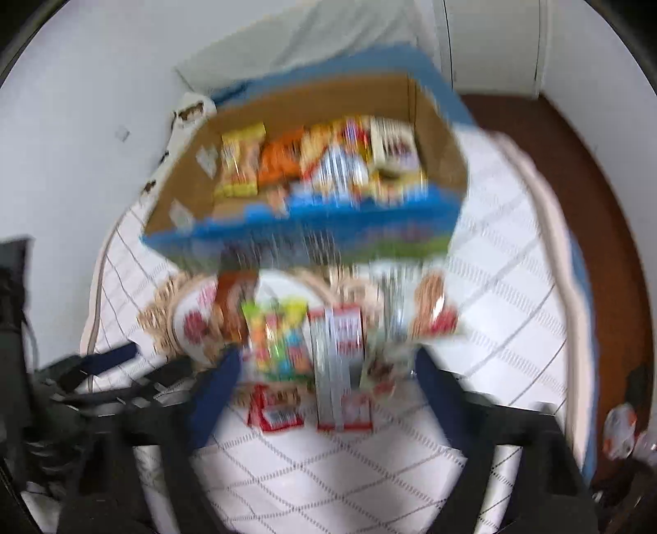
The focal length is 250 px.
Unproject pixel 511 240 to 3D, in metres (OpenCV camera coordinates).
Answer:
(0.214, -0.044, 0.234)

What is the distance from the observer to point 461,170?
16.9 centimetres

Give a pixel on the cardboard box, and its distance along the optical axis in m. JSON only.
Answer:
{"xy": [193, 177], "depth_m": 0.321}

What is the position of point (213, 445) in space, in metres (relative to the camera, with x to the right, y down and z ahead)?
(-0.146, 0.215, 0.252)

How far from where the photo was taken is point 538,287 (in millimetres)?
208

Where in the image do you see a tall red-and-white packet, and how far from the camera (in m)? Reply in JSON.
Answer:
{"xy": [339, 362], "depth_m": 0.249}

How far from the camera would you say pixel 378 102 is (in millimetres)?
298

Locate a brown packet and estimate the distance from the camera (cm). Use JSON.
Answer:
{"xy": [234, 308], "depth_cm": 29.0}

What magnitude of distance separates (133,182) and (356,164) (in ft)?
4.092

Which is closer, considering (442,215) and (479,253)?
(442,215)

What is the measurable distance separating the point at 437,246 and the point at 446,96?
98.9 cm

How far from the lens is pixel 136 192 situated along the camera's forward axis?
96.2 centimetres

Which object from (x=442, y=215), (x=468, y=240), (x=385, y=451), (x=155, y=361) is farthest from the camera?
(x=155, y=361)

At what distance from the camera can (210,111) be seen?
1120 millimetres

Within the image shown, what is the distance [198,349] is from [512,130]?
6.258 feet

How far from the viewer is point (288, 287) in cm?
28.6

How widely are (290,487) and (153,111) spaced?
5.677 feet

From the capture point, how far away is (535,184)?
0.260 meters

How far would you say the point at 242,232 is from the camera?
0.689 ft
